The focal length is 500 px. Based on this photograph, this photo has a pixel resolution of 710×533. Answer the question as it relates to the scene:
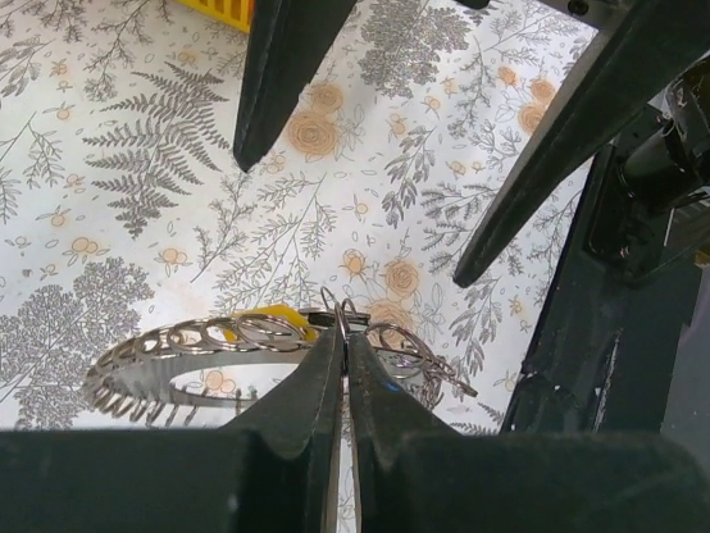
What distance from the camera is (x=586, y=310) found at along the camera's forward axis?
0.419 metres

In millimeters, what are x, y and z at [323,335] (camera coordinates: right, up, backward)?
(-9, -19, -138)

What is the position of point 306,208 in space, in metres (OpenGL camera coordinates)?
(-0.037, 0.045, -0.393)

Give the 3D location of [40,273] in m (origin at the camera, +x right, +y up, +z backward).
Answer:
(-0.210, -0.005, -0.330)

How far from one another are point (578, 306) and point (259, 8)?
379mm

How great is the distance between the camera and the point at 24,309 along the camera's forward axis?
32.0 centimetres

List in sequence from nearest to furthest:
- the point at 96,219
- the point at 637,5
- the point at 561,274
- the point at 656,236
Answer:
the point at 637,5 → the point at 96,219 → the point at 561,274 → the point at 656,236

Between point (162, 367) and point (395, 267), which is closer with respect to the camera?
point (162, 367)

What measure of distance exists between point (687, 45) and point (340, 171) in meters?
0.328

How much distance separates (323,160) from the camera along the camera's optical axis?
0.413m

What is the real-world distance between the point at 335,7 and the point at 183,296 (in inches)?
9.99

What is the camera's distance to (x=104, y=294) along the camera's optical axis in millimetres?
335

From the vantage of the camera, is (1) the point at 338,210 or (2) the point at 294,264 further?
(1) the point at 338,210

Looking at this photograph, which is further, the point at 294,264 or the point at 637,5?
the point at 294,264

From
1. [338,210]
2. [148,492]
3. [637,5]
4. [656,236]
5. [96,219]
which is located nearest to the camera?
[148,492]

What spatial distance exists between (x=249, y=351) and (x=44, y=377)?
0.224m

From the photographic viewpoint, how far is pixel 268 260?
1.215 ft

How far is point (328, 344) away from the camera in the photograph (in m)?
0.128

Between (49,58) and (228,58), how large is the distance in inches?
5.40

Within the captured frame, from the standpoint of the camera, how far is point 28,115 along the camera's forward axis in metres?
0.369

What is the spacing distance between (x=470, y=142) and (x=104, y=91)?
12.09 inches

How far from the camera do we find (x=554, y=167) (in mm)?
112

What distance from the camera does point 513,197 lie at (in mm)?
118
